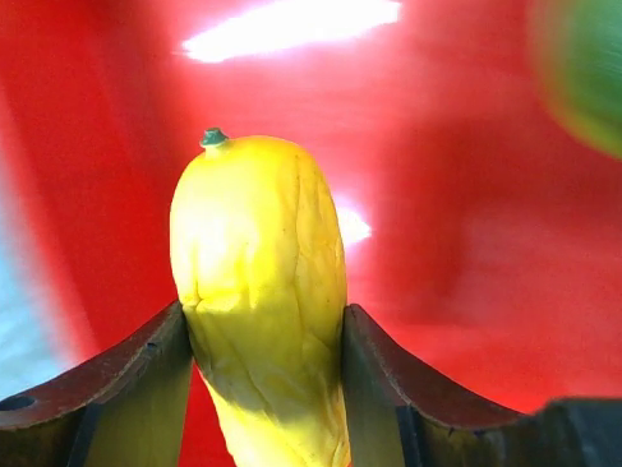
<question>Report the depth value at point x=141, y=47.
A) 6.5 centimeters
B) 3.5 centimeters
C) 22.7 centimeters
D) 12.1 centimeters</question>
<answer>C) 22.7 centimeters</answer>
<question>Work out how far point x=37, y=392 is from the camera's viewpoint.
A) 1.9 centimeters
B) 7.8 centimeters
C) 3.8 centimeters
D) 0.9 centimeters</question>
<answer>B) 7.8 centimeters</answer>
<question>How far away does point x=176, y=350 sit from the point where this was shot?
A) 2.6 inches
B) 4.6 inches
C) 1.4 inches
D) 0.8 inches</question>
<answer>B) 4.6 inches</answer>
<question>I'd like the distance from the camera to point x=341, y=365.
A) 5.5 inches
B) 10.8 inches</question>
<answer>A) 5.5 inches</answer>
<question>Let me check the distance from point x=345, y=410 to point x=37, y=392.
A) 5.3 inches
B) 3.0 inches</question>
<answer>B) 3.0 inches</answer>
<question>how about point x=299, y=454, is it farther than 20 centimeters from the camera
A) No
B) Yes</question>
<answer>A) No</answer>
